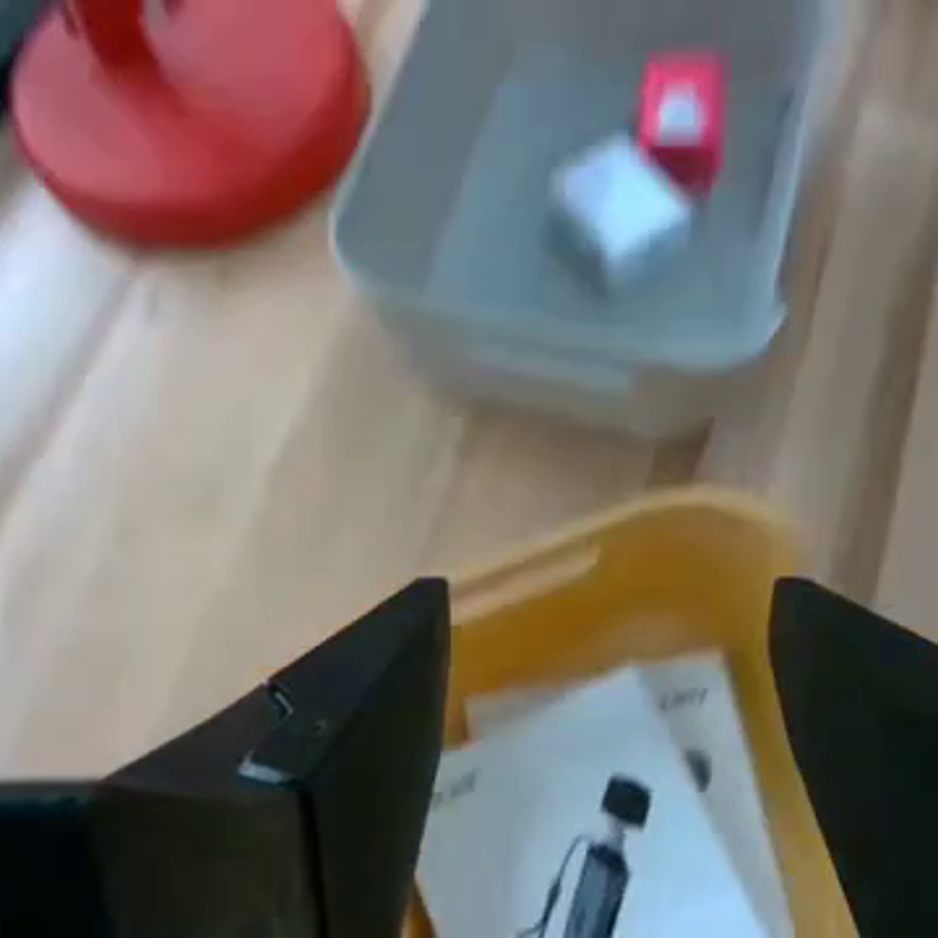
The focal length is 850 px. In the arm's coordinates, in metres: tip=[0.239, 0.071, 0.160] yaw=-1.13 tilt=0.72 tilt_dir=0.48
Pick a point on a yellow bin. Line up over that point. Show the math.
Yellow bin: pixel (629, 522)
Spot straight below the gripper: (602, 731)
Gap right in the image ≈ 0.007 m
Gap up in the image ≈ 0.048 m
Image right, in the arm's axes = (cos(yaw), sin(yaw)) = (cos(-1.13), sin(-1.13)) = (0.427, -0.904)
Image up, in the arm's axes = (-sin(yaw), cos(yaw)) = (0.904, 0.427)
Move = gap right × image right + gap up × image up = 0.007 × (0.427, -0.904) + 0.048 × (0.904, 0.427) = (0.046, 0.014) m
Target = tip + move = (0.239, 0.071) + (0.046, 0.014) = (0.285, 0.085) m
Length of the move = √(0.046² + 0.014²) = 0.048 m
Already lined up (within 0.02 m)? 0.048 ≥ 0.02, so no
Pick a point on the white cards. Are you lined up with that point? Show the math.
White cards: pixel (522, 798)
Spot straight below the gripper: (602, 731)
Gap right in the image ≈ -0.025 m
Gap up in the image ≈ -0.021 m
Image right, in the arm's axes = (cos(yaw), sin(yaw)) = (cos(-1.13), sin(-1.13)) = (0.427, -0.904)
Image up, in the arm's axes = (-sin(yaw), cos(yaw)) = (0.904, 0.427)
Move = gap right × image right + gap up × image up = -0.025 × (0.427, -0.904) + (-0.021) × (0.904, 0.427) = (-0.030, 0.014) m
Target = tip + move = (0.239, 0.071) + (-0.030, 0.014) = (0.209, 0.085) m
Length of the move = √((-0.030)² + 0.014²) = 0.033 m
Lined up (within 0.02 m)? 0.033 ≥ 0.02, so no
